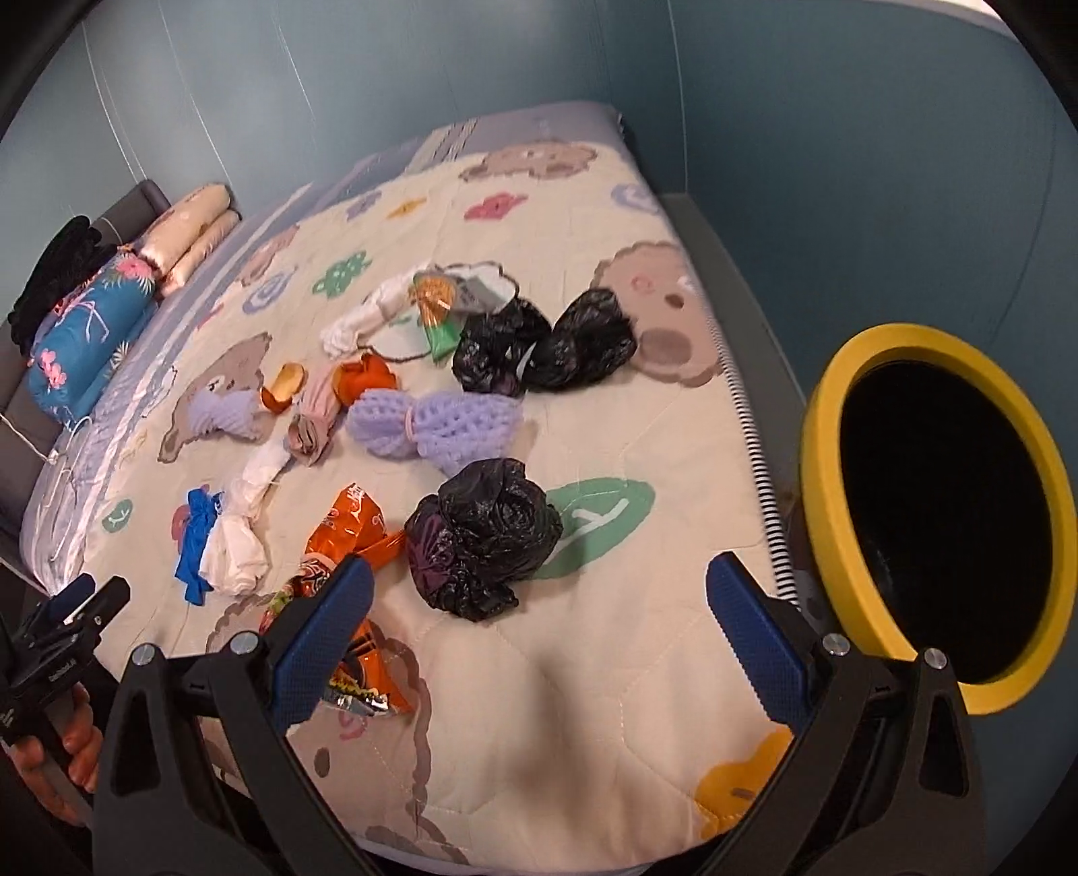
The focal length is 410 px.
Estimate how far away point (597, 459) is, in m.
0.239
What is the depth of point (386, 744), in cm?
15.8
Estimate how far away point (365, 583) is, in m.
0.104
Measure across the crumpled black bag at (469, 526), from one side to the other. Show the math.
True size ≈ 5.8 cm
Edge pixels: (439, 487), (512, 583)
Apparent size = √((512 − 439)² + (583 − 487)²) = 121 px
